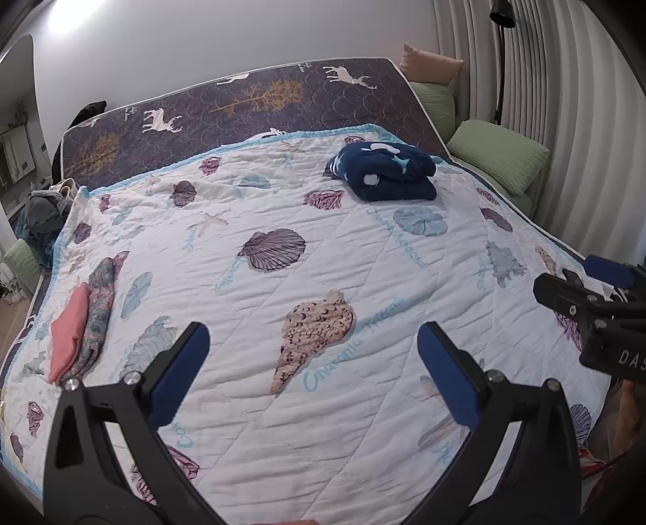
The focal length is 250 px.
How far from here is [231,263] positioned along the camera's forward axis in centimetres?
38.4

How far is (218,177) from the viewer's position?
75.2 cm

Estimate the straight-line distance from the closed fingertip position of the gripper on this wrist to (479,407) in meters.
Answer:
0.093

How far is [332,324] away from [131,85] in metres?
1.461

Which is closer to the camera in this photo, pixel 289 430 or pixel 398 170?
pixel 289 430

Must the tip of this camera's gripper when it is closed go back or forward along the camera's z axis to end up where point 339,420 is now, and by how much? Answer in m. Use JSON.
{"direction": "forward", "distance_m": 0.058}

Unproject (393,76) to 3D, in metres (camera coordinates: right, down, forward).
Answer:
(0.421, -0.932, 1.005)

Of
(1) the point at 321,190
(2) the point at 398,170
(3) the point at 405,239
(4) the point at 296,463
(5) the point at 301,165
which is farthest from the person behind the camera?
(5) the point at 301,165

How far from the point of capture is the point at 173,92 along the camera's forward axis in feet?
2.942

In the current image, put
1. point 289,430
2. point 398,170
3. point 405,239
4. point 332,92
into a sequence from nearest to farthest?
point 289,430, point 405,239, point 398,170, point 332,92

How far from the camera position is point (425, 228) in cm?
41.6

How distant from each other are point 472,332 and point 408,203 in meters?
0.322

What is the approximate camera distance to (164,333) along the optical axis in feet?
0.945

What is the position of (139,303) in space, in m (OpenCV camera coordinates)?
(-0.308, 0.085, 0.359)

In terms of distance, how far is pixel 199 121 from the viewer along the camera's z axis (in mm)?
884

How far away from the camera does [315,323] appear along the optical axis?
0.277 metres

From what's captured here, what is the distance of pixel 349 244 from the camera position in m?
0.385

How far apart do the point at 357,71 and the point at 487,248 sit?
1116 millimetres

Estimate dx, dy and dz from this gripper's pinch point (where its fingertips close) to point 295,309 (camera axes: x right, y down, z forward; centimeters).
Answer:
(-2.1, 3.1, 16.5)

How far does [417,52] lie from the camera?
0.879 meters

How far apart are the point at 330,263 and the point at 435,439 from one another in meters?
0.265

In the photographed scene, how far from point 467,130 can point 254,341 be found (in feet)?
4.588

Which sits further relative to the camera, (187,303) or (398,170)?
(398,170)

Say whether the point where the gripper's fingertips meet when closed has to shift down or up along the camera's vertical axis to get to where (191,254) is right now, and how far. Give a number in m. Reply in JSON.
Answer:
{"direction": "up", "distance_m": 0.036}

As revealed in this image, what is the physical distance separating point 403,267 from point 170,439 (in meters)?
0.359

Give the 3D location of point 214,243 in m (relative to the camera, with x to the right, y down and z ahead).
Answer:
(-0.185, -0.023, 0.442)

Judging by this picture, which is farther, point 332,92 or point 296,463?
point 332,92
